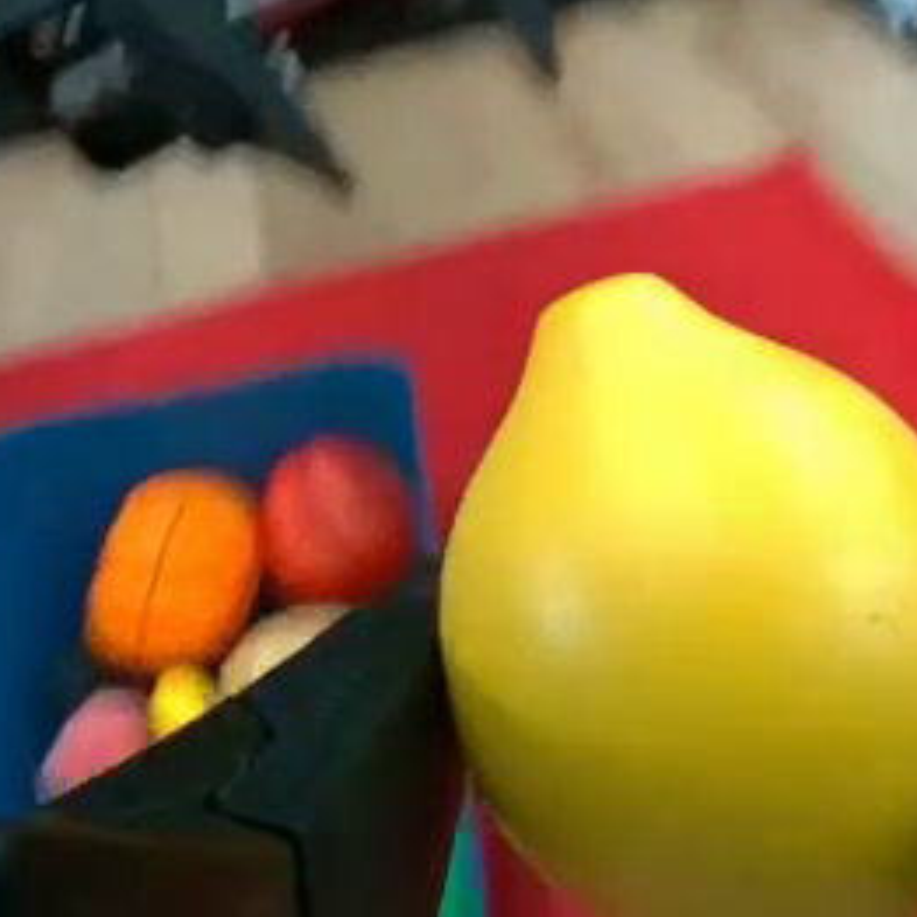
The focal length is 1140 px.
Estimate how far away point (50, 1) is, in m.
0.287
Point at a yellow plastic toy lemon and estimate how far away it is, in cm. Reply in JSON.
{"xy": [729, 666], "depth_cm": 7.7}
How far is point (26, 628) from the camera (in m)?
0.303
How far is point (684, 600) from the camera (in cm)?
7.7
